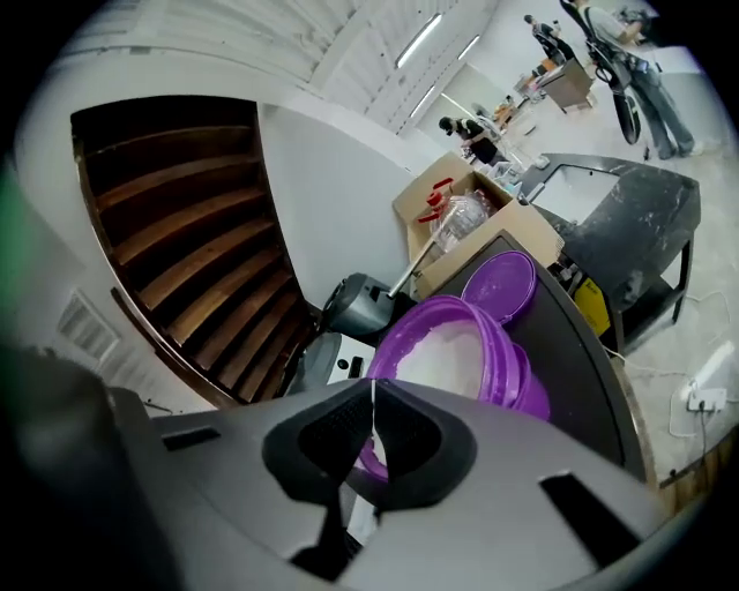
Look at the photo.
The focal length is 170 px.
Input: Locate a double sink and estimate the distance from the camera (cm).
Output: Can't see any double sink
Input: Find the real distance, not the image one, between the spot at (424, 174) and the tub located at (513, 374). (Unit: cm) Roughly is fine. Just the number.
Output: 132
